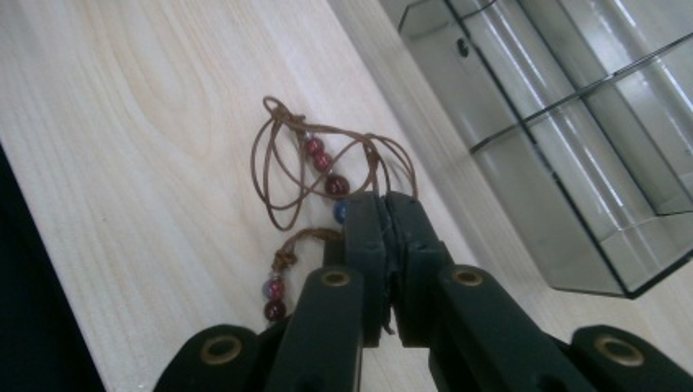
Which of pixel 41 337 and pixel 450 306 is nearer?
pixel 450 306

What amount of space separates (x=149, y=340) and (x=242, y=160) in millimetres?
73

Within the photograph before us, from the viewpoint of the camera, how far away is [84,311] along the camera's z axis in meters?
0.12

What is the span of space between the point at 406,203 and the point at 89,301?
117 mm

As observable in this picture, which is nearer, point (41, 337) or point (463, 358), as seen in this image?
point (463, 358)

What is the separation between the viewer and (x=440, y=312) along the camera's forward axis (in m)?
0.07

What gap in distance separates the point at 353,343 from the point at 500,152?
0.319 feet

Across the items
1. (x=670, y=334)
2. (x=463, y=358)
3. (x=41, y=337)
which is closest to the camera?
(x=463, y=358)

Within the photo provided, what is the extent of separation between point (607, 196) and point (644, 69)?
0.230 ft

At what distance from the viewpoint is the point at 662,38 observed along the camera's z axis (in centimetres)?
17.6

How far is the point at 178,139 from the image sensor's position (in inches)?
5.51

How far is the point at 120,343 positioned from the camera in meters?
0.12

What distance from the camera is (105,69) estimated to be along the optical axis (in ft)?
0.47

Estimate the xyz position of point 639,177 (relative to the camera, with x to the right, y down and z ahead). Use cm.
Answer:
(13.4, -0.8, 16.0)

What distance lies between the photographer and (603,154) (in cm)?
16.0

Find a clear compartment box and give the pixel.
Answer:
(572, 164)

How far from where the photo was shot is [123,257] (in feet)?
0.42

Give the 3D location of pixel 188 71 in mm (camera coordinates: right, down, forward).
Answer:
(-65, -51, 146)
